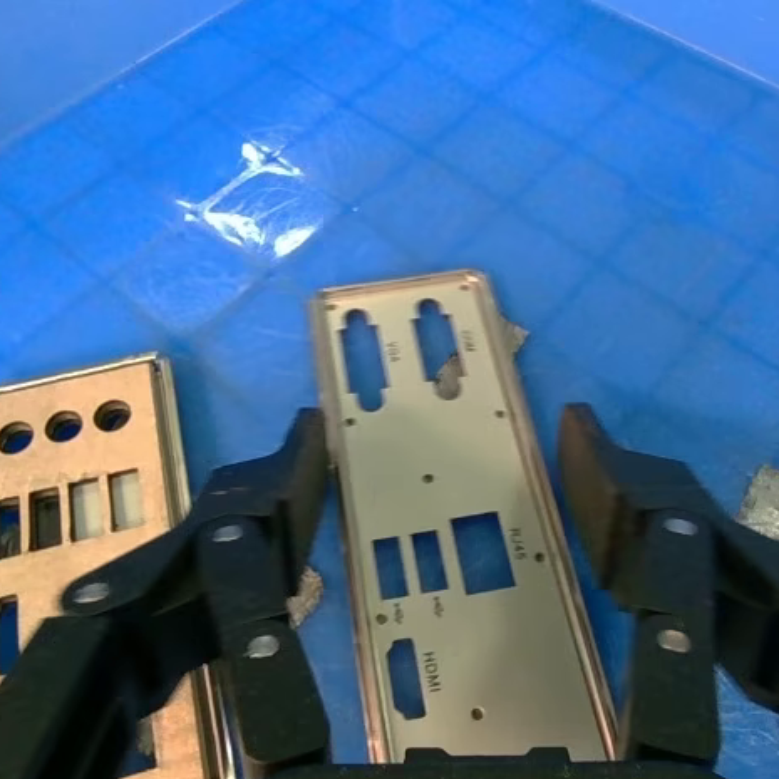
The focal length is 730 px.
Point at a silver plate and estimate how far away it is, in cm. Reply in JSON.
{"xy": [459, 538], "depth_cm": 16.4}
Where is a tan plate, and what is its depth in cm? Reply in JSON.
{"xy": [59, 520], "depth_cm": 16.0}
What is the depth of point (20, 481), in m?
0.16
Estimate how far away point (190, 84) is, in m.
0.23
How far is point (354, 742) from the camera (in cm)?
14.7
